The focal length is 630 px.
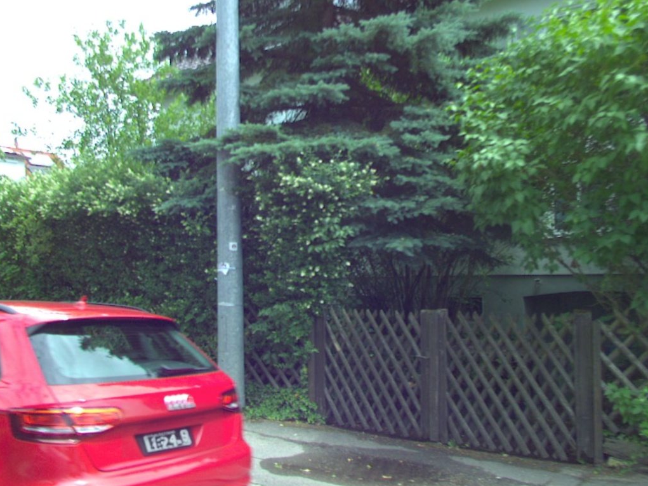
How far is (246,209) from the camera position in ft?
24.0

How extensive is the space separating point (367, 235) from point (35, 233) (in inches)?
206

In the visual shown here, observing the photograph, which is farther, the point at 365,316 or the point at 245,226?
the point at 245,226

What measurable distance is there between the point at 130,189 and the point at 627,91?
5.24 m

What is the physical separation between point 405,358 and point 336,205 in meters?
1.73

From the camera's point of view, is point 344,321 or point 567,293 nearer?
point 344,321

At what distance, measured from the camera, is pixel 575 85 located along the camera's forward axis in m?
5.48

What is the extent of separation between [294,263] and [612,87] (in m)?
3.30

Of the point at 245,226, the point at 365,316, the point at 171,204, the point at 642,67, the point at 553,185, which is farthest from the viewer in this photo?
the point at 171,204

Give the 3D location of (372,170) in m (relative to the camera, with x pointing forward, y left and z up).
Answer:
(7.02, -0.51, 0.75)

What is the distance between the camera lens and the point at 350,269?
7033 mm

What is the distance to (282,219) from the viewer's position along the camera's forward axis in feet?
22.8

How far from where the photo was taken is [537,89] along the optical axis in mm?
5853

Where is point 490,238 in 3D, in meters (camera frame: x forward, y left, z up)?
(7.40, -1.79, 0.04)

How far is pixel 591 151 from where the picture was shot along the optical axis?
20.7 feet

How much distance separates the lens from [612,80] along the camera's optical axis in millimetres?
5185

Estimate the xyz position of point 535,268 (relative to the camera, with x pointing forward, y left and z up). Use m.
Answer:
(13.62, -4.16, -0.52)

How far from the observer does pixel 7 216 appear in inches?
378

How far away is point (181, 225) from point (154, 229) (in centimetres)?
54

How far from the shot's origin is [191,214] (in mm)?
7637

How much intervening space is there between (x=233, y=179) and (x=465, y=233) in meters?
2.56

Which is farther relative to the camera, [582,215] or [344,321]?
[344,321]

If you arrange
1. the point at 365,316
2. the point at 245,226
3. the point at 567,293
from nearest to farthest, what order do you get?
the point at 365,316 → the point at 245,226 → the point at 567,293
